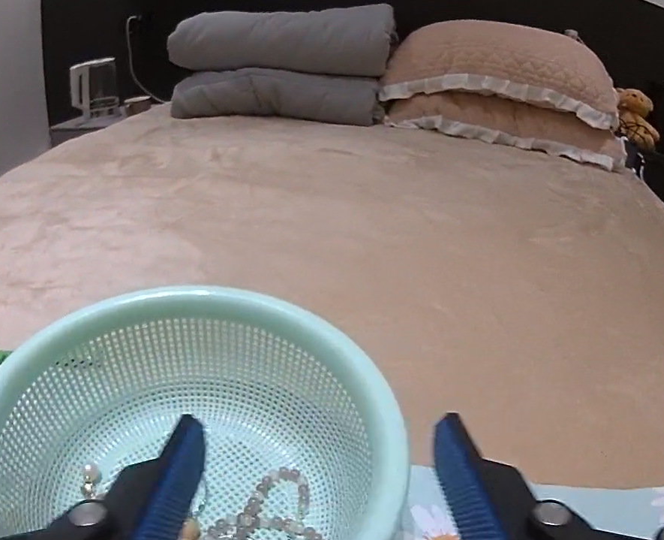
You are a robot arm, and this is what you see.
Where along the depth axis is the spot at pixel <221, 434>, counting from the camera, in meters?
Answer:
Roughly 0.267 meters.
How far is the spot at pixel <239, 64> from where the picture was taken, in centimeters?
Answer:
119.6 centimeters or so.
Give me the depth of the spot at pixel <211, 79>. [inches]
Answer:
Maybe 48.0 inches.
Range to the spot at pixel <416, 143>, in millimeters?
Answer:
The spot at pixel <416, 143> sits about 1028 millimeters away.
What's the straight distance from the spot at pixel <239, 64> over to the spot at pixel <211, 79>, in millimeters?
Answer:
Looks like 94 millimeters.
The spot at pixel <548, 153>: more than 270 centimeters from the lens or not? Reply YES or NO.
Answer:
NO
